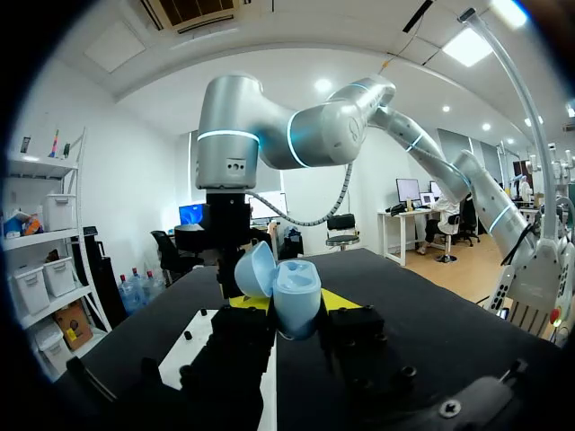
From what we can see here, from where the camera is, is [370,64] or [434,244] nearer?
[370,64]

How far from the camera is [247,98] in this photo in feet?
0.73

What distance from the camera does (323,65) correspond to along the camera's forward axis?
1.59m

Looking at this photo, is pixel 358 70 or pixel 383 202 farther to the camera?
pixel 383 202

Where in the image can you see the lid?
(254, 270)

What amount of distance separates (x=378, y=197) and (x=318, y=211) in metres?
0.95

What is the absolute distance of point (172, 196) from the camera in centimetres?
260.7

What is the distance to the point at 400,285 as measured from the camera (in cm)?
35.0

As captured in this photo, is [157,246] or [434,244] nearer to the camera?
[157,246]

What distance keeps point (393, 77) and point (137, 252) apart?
3.87 metres

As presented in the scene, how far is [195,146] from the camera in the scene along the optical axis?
2735 mm

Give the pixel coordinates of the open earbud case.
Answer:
[296, 294]

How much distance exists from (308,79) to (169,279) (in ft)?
10.56

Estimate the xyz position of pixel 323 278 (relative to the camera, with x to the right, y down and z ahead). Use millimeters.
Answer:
(70, 153, 465)

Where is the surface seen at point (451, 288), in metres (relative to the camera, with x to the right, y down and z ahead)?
(1.482, 0.666, 1.264)

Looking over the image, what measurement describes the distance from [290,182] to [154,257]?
226.3 centimetres

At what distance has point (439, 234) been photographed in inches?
78.56

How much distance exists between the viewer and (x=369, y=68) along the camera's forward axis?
5.137ft

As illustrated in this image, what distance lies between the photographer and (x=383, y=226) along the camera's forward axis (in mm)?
2627
